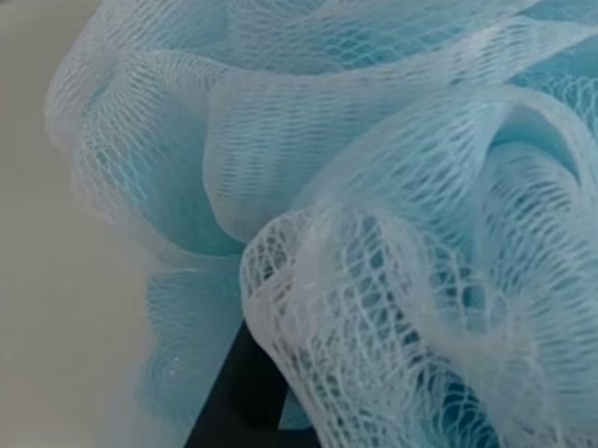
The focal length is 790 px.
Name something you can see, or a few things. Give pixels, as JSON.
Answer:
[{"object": "pouf", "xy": [468, 135]}]

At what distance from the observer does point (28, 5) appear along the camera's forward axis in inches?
10.27

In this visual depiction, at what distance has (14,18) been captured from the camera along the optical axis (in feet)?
0.85

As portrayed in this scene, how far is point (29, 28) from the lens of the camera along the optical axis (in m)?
0.26

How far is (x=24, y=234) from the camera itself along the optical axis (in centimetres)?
25.0

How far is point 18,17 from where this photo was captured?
26.0cm

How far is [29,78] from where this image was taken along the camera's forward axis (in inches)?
10.13

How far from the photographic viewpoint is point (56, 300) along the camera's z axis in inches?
9.74
